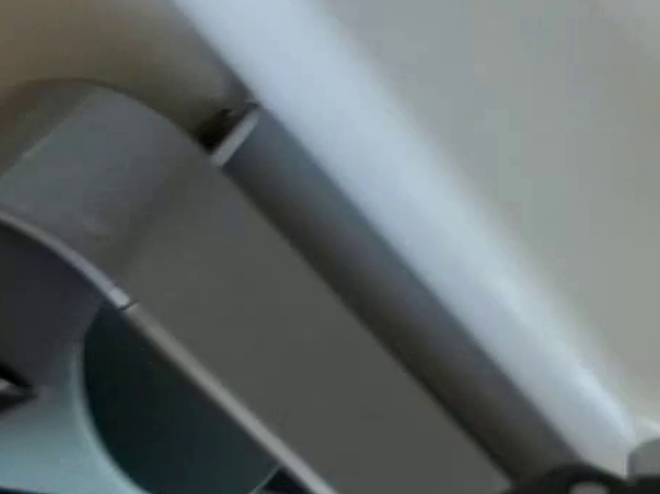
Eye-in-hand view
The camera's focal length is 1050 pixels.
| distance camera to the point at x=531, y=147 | 42.5cm |
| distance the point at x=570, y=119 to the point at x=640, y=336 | 9.8cm |
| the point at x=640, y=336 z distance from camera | 43.6cm |
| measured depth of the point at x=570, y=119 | 44.5cm |
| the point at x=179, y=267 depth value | 32.2cm |
